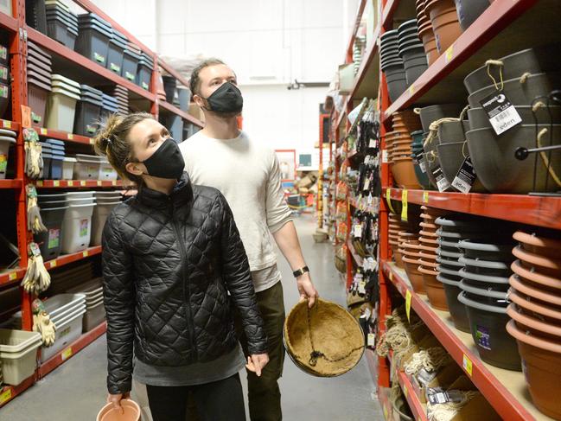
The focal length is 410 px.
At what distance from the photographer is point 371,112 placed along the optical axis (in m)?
2.74

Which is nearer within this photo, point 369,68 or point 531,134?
point 531,134

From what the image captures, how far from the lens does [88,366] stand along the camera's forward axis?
294cm

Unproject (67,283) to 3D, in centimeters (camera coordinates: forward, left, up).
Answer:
(349, 179, -62)

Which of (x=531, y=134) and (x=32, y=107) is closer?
(x=531, y=134)

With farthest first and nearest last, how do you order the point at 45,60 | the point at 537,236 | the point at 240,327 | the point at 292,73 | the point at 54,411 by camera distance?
the point at 292,73 → the point at 45,60 → the point at 54,411 → the point at 240,327 → the point at 537,236

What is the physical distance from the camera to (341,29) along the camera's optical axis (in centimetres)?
1184

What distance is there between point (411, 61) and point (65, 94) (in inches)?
99.8

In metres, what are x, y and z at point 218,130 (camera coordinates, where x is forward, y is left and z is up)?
(1.72, 0.26, 0.33)

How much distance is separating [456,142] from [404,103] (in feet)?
2.19

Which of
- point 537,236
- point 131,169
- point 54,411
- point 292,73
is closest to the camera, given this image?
point 537,236

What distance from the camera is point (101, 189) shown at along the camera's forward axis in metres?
4.27

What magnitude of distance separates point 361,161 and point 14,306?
323 centimetres

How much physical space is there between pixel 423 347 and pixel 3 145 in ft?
8.34

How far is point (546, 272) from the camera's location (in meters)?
0.72

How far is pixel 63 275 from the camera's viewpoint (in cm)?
345

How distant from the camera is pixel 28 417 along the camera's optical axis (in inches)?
90.3

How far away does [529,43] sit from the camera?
113 cm

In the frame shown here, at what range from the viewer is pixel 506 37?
1.07 m

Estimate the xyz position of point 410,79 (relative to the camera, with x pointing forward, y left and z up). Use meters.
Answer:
(1.73, -0.54, 0.55)

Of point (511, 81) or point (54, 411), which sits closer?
point (511, 81)

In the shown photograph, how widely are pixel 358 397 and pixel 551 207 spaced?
2176 millimetres

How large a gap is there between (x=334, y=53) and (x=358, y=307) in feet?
32.8
